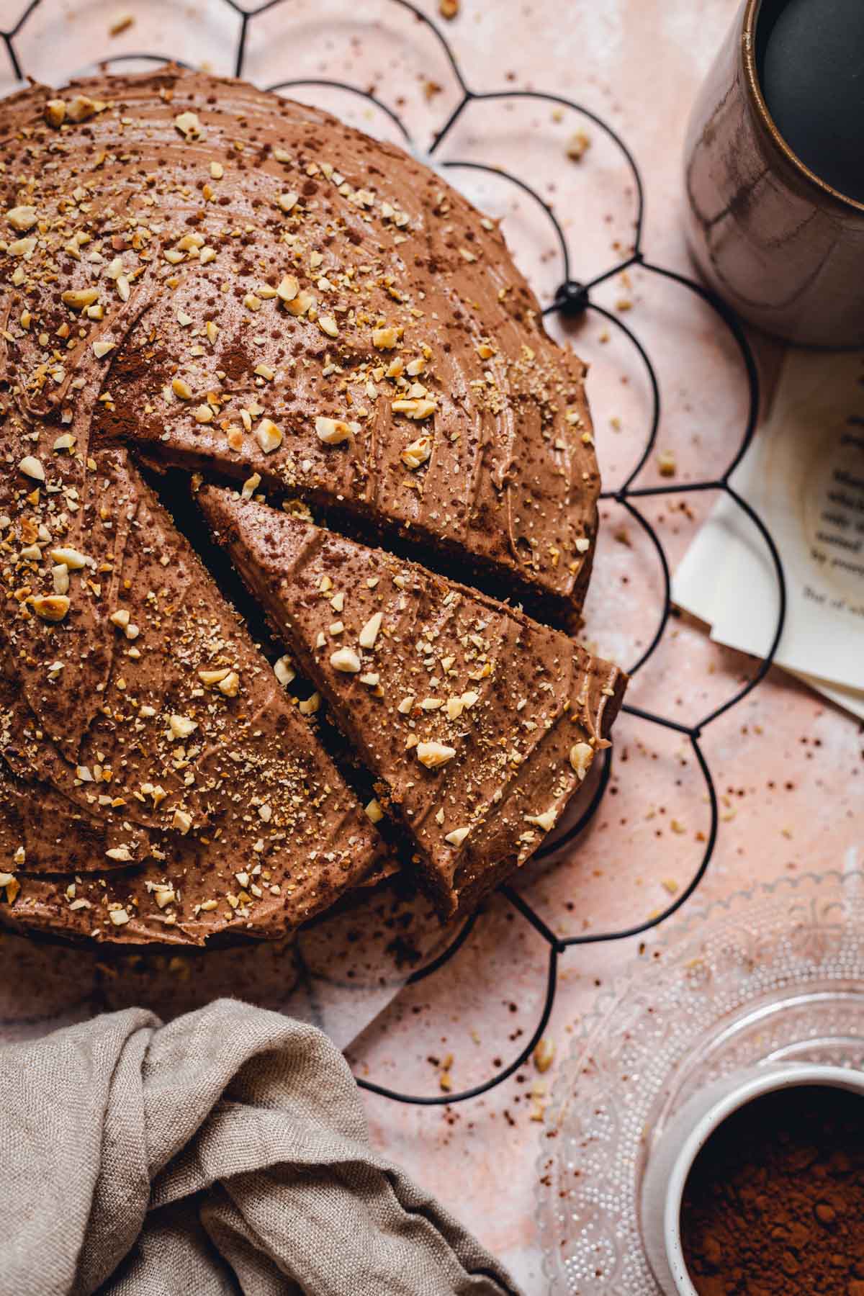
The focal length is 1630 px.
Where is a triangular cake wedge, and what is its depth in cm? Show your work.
Pixel: (432, 690)
Endpoints: (214, 487), (556, 822)
Apparent size = √((556 − 214)² + (822 − 487)²) = 479 px
Actual size ≈ 11.0 cm
Distance = focal length × actual size / apparent size = 1630 × 11.0 / 479 = 37.4 cm
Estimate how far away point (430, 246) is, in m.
0.390
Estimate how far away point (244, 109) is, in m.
0.394
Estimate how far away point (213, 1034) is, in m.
0.389
